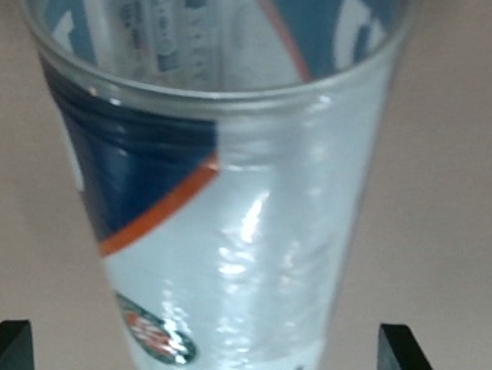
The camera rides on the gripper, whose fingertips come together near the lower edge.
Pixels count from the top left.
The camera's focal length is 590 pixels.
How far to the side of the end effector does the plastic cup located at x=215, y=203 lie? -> 0.6 cm to the right.
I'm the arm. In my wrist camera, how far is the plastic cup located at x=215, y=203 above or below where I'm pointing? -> 5.4 cm up.
